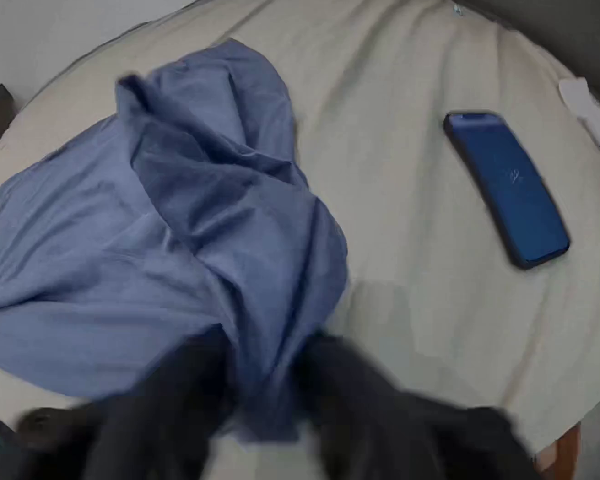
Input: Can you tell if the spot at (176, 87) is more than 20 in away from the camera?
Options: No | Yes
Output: No
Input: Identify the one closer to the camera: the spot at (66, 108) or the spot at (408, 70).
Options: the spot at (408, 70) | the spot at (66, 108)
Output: the spot at (408, 70)
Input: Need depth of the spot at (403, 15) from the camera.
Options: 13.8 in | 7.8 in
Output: 13.8 in
